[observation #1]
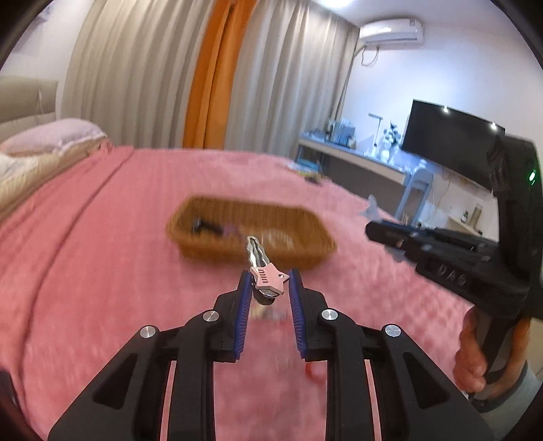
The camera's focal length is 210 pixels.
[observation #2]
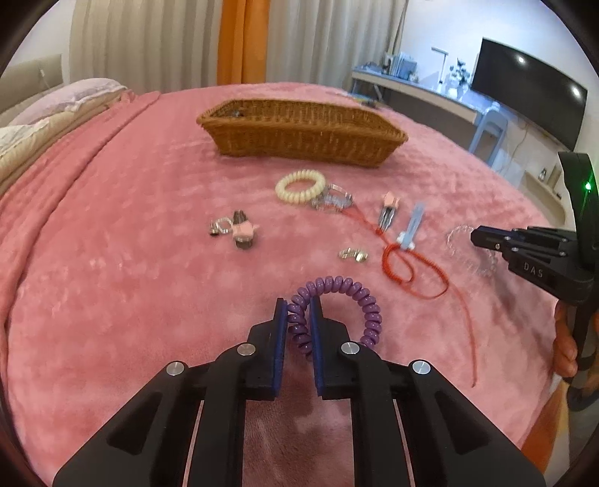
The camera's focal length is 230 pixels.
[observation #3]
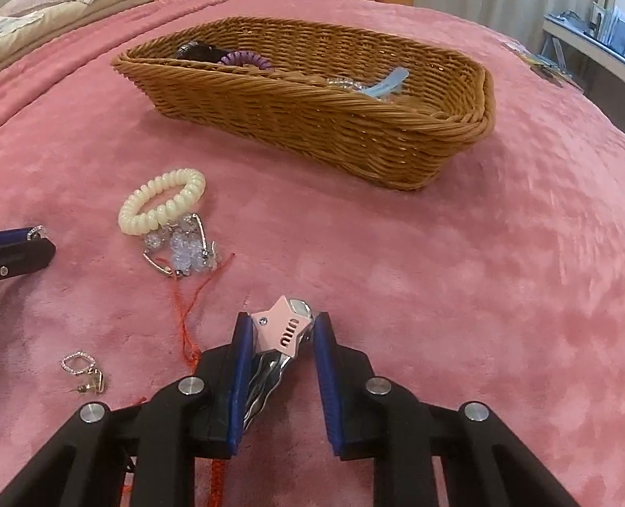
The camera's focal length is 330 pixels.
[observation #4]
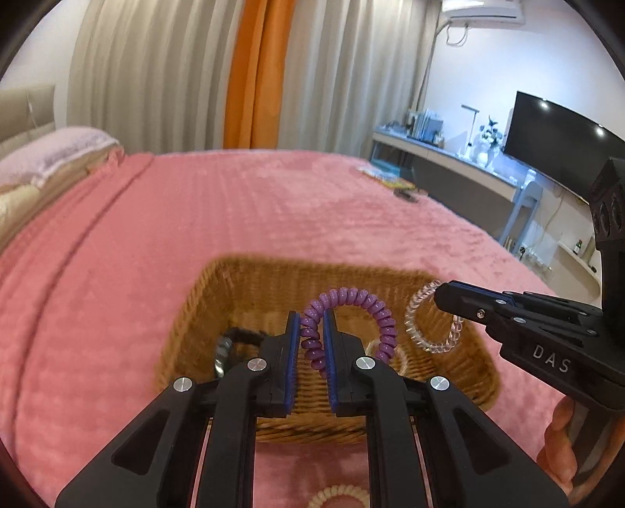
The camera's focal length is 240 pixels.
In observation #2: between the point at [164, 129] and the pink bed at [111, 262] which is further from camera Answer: point at [164, 129]
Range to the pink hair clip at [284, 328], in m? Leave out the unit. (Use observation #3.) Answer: 0.12
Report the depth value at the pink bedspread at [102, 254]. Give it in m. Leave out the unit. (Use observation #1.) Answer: 0.28
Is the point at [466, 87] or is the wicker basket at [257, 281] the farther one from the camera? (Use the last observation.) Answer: point at [466, 87]
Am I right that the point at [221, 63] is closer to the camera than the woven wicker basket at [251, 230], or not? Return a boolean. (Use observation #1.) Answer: False
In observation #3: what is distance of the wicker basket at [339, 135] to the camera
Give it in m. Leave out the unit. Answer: 0.17
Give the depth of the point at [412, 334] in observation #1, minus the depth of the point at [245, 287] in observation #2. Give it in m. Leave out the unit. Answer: 0.10
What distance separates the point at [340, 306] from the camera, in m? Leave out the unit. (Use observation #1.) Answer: 0.30
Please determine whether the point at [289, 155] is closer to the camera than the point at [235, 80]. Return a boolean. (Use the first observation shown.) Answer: False
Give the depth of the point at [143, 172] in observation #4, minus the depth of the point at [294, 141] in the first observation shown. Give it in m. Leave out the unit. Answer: -1.56
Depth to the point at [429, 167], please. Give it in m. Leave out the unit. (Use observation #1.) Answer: 1.39
